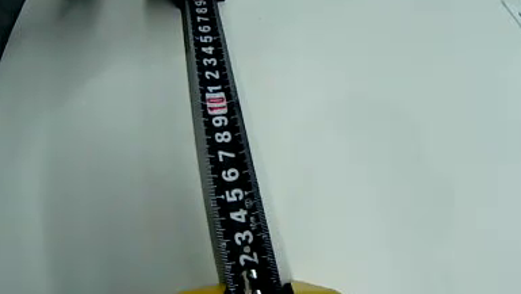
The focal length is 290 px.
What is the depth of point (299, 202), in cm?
14.2
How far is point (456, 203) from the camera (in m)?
0.140
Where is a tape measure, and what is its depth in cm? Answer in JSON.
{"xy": [245, 260], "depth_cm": 11.6}
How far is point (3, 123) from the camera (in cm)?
16.1
